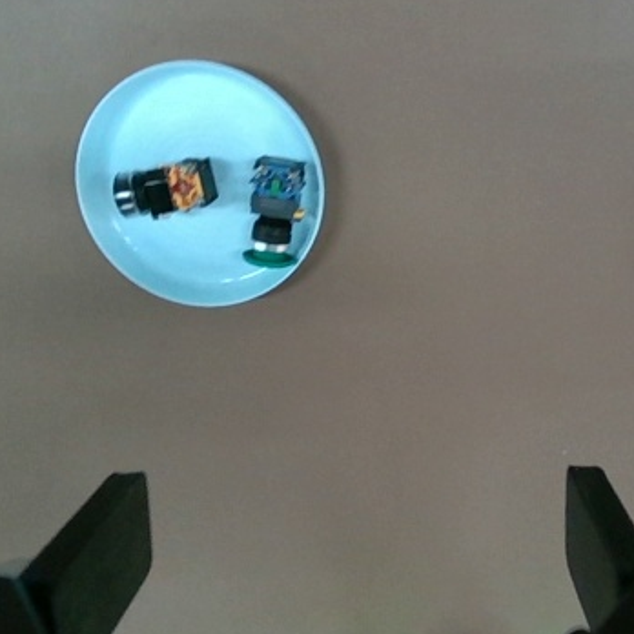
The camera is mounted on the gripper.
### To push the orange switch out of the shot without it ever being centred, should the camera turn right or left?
Right.

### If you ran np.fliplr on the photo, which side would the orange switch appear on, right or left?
Right.

